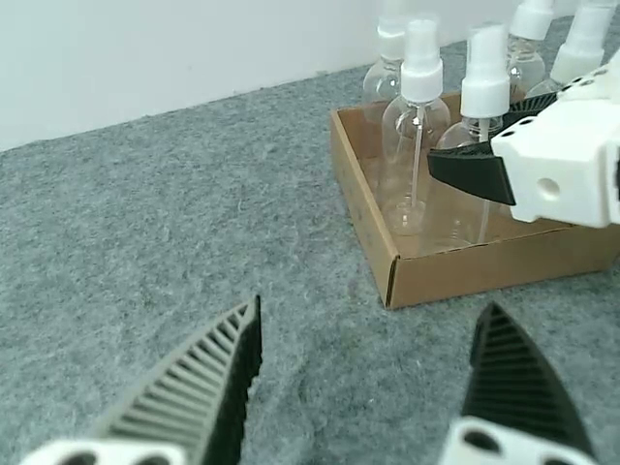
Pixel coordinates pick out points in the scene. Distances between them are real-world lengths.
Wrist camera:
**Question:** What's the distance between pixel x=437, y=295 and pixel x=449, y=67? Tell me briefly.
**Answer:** Somewhere around 34.5 cm.

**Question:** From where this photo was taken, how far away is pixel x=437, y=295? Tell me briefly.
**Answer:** It's roughly 28.3 cm from the lens.

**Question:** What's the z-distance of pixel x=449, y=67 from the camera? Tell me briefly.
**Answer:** Somewhere near 51.9 cm.

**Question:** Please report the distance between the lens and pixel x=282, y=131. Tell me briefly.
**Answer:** Pixel x=282, y=131 sits about 46.2 cm away.

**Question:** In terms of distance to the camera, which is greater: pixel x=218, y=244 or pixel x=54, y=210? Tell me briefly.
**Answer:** Pixel x=54, y=210 is farther.

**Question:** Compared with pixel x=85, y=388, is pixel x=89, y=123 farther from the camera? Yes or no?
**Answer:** Yes

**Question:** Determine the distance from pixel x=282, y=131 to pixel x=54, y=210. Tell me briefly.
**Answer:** About 23.0 cm, straight-line.

